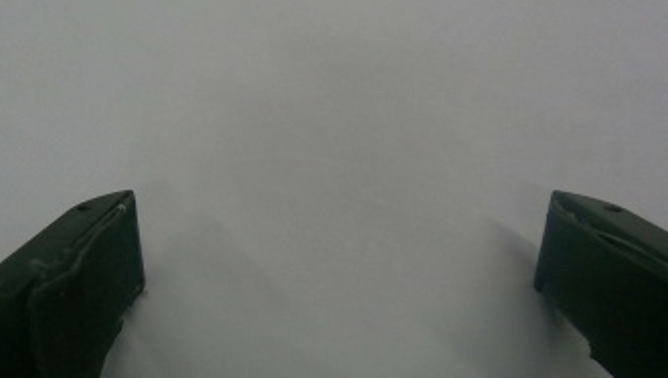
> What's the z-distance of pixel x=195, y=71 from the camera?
Around 12.6 cm
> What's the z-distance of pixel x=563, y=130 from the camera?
Around 12.3 cm
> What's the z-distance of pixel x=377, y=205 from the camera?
Around 11.0 cm
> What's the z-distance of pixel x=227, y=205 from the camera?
Around 10.8 cm
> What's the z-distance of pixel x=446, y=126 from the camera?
Around 12.2 cm
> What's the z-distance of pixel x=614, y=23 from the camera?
Around 14.3 cm
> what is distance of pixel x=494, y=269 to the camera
Around 10.6 cm
